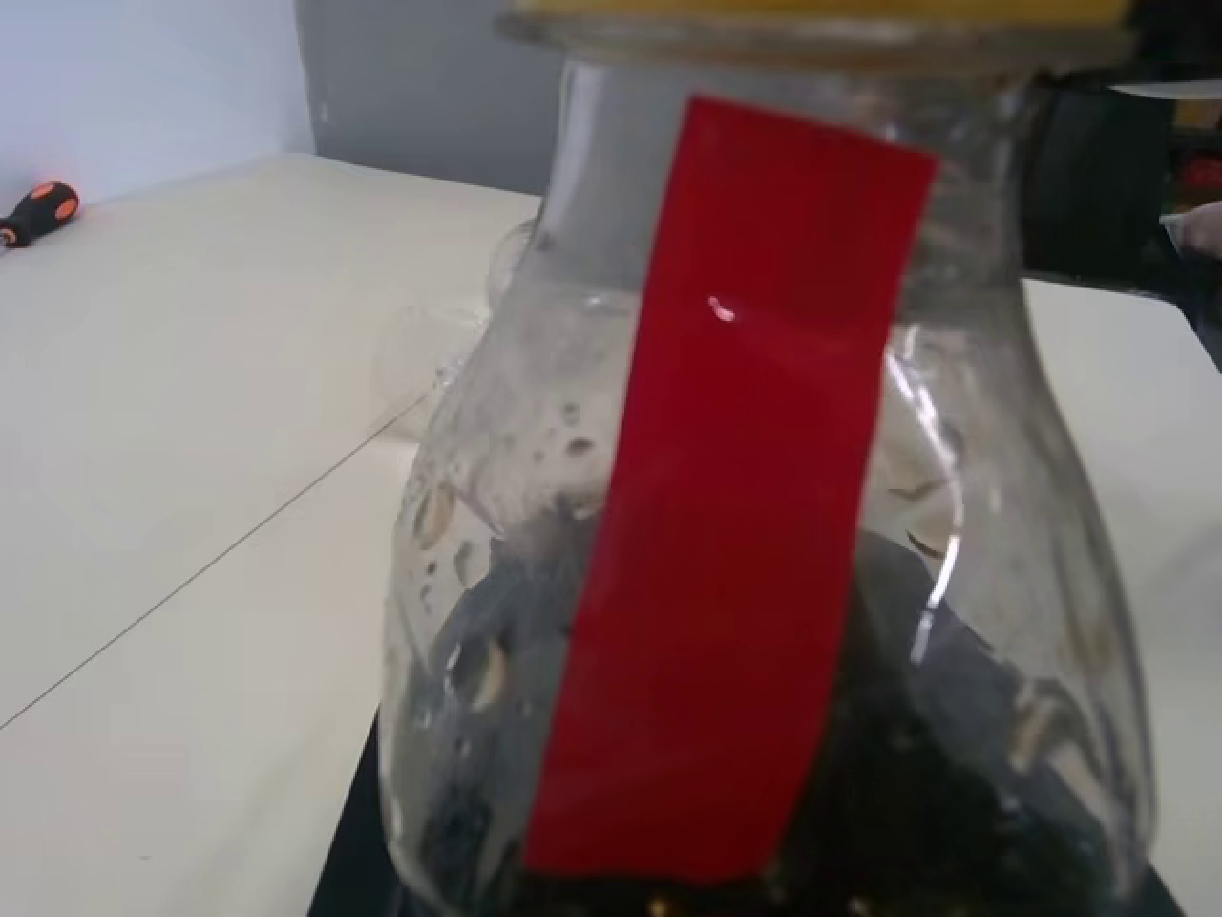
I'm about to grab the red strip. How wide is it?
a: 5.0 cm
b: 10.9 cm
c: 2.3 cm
c: 2.3 cm
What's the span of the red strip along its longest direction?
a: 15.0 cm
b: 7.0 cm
b: 7.0 cm
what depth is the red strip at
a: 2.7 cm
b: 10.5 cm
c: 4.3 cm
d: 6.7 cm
d: 6.7 cm
